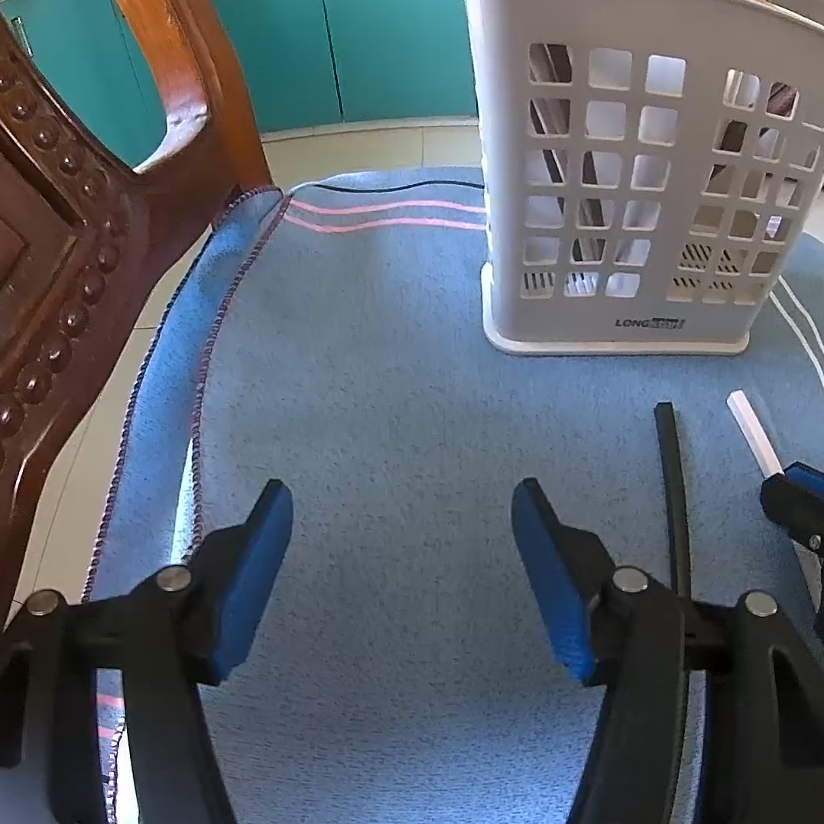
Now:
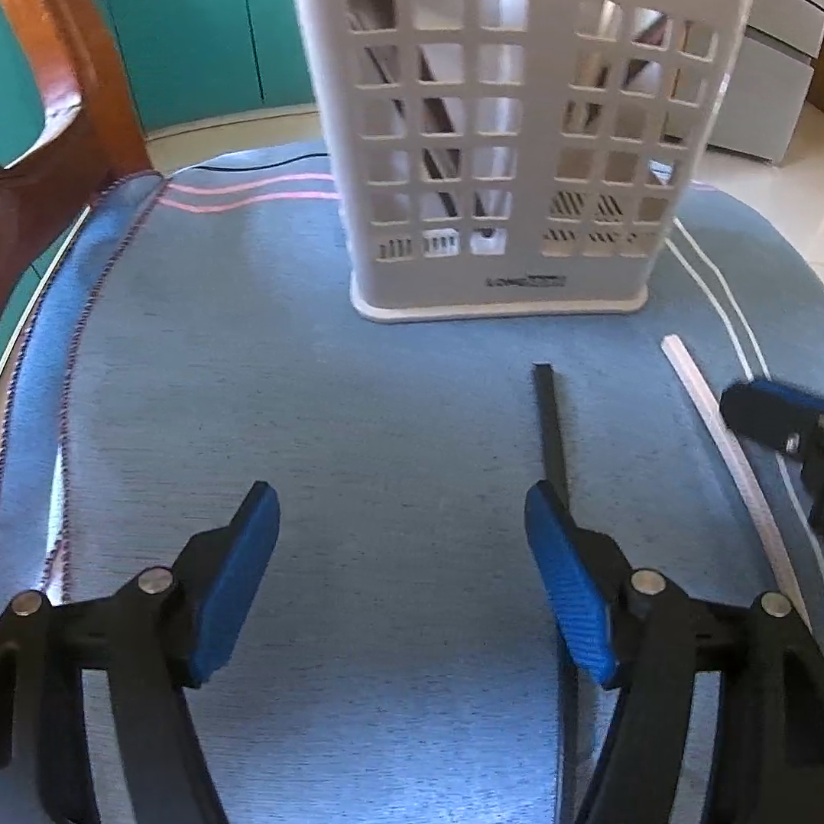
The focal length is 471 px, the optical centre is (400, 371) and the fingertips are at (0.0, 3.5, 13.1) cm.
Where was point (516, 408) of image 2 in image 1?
[640, 443]
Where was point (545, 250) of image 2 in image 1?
[670, 295]
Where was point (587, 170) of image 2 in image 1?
[716, 226]
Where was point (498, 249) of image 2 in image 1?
[630, 293]
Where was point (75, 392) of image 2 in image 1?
[208, 407]
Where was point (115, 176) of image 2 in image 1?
[242, 189]
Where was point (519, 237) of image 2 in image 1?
[650, 282]
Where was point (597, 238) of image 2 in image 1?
[715, 287]
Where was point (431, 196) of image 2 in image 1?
[578, 241]
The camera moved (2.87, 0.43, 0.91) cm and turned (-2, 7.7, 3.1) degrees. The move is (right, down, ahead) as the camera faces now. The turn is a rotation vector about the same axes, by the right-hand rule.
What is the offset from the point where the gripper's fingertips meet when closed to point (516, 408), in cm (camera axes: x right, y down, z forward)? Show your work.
Match in image 1: (640, 443)
Lens distortion: too large to triangulate
Depth by eye ≈ 16.1 cm
Right of the camera = (x - centre x) · depth / focal length = (516 - 400) · 16.1 / 471 = 4.0 cm
Down from the camera = (y - centre y) · depth / focal length = (408 - 371) · 16.1 / 471 = 1.3 cm
Offset = (right, down, depth) - fingertips = (4.0, 1.3, 16.1) - (0.0, 3.5, 13.1) = (4.0, -2.2, 3.0) cm
If I closed now, would that point be between the fingertips? no
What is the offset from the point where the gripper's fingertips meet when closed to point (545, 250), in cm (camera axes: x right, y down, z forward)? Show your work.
Match in image 1: (670, 295)
Lens distortion: too large to triangulate
Depth by eye ≈ 16.4 cm
Right of the camera ≈ 5.4 cm
Down from the camera ≈ -4.5 cm
Offset = (right, down, depth) - fingertips = (5.4, -4.5, 16.4) - (0.0, 3.5, 13.1) = (5.4, -8.0, 3.3) cm
If I closed now, would that point be between the fingertips? no
